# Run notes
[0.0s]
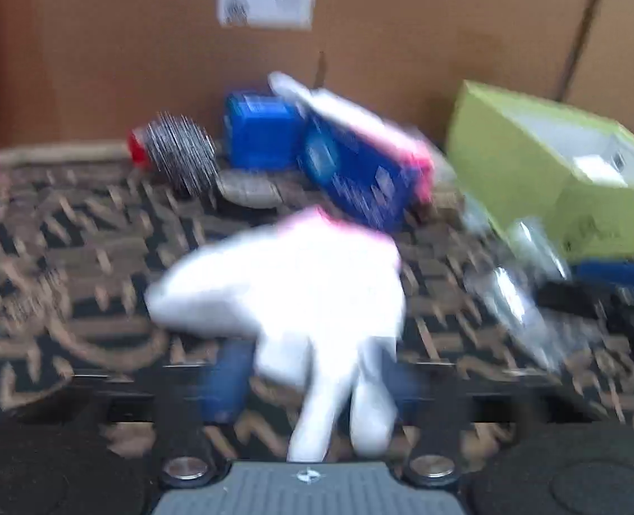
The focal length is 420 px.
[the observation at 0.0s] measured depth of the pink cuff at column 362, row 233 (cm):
28.1
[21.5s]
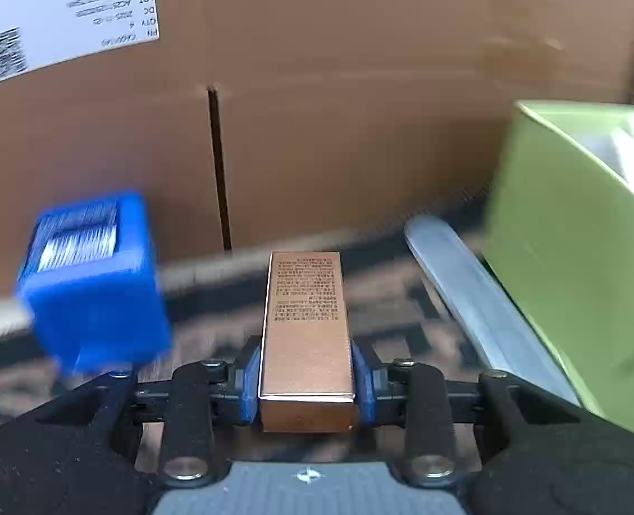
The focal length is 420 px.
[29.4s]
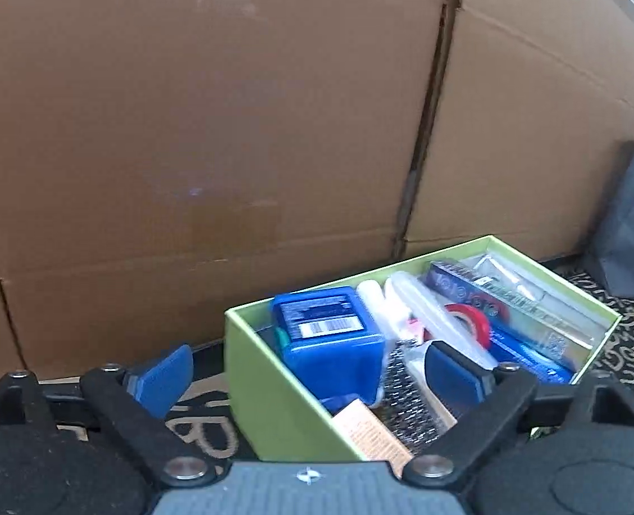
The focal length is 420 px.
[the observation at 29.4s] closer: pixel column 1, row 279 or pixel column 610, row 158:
pixel column 1, row 279
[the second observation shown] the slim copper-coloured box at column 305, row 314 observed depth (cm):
14.5
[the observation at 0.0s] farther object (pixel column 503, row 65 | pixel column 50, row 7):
pixel column 503, row 65
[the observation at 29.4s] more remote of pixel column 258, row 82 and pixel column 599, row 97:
pixel column 599, row 97
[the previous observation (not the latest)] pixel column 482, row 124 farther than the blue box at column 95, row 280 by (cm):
9.5
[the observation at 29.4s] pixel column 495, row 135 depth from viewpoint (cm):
38.3
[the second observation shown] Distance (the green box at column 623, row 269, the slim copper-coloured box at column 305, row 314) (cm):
12.5
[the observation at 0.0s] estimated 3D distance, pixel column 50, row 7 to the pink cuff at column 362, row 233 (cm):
31.6
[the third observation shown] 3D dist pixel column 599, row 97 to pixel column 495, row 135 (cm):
25.0
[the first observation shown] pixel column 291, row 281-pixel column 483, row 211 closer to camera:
pixel column 291, row 281
